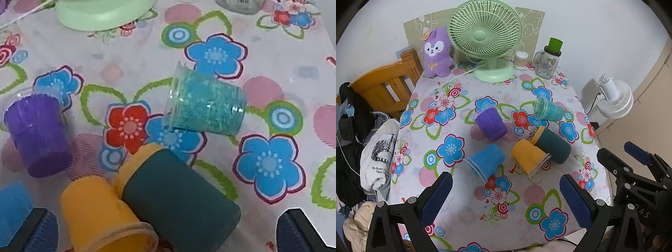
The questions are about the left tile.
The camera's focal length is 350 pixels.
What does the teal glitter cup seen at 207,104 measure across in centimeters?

8.0 cm.

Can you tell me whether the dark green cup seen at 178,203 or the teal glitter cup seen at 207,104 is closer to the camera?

The dark green cup.

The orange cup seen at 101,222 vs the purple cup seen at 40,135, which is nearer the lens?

The orange cup.

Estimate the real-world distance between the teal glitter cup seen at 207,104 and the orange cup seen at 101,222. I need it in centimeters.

15.9 cm.

